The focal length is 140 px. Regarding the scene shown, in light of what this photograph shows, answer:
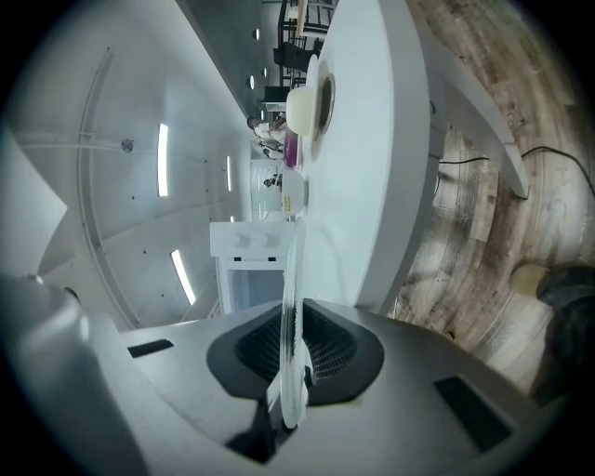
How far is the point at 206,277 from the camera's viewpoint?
4133 mm

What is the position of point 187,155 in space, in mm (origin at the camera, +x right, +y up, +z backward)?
(-2992, 2069, -2840)

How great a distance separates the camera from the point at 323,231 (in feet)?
0.502

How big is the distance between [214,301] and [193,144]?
4581 mm

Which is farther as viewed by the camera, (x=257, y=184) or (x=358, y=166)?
(x=257, y=184)

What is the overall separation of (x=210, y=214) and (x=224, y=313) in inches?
205.15

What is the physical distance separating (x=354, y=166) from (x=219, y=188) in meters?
5.967

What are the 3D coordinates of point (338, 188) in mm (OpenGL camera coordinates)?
(35, 41, -122)

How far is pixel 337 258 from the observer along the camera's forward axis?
0.121 m

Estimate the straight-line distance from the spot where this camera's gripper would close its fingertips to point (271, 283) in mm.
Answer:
594

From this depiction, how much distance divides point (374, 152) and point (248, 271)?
26.62 inches

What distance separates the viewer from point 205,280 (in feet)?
13.283

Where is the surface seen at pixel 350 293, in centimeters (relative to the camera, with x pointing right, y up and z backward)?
(3.8, -4.5, -9.8)

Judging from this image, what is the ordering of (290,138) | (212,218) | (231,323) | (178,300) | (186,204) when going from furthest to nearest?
(212,218), (186,204), (178,300), (290,138), (231,323)

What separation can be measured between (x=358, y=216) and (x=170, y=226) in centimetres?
411.3

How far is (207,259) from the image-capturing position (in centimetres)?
429.9

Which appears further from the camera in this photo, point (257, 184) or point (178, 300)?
point (257, 184)

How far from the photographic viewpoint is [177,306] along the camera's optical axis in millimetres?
2514

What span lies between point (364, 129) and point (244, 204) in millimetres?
5925

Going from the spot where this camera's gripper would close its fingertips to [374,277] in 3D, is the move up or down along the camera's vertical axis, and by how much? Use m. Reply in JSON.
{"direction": "up", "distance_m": 0.029}

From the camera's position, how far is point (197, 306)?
3.030 meters

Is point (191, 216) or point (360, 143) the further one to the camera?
point (191, 216)

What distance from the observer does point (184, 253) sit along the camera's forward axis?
125.50 inches

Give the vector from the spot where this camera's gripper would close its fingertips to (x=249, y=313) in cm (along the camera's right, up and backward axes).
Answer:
(-2.5, 0.2, 2.8)

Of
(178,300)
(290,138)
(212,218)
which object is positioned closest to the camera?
(290,138)

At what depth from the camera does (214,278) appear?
164.58 inches

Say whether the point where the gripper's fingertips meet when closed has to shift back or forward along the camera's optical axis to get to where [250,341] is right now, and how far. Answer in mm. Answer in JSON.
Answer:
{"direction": "back", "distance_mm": 46}
